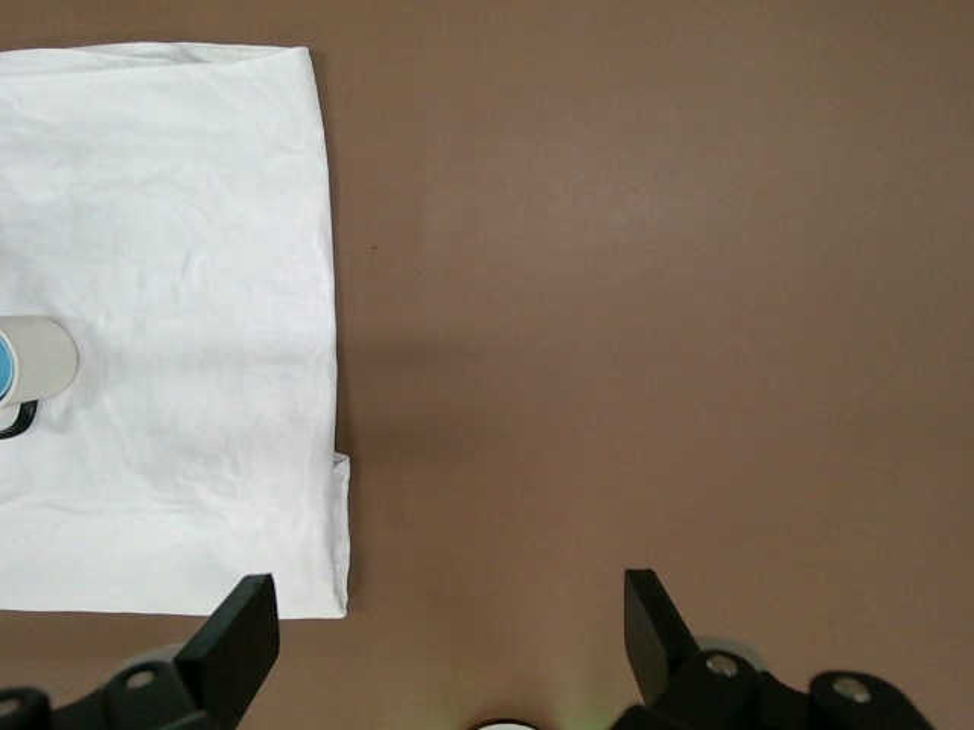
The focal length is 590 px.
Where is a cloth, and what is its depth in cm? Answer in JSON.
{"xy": [168, 198], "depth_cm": 59.4}
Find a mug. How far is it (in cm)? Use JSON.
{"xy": [43, 361], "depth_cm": 56.3}
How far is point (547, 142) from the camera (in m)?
0.583
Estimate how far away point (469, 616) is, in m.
0.671
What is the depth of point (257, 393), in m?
0.625
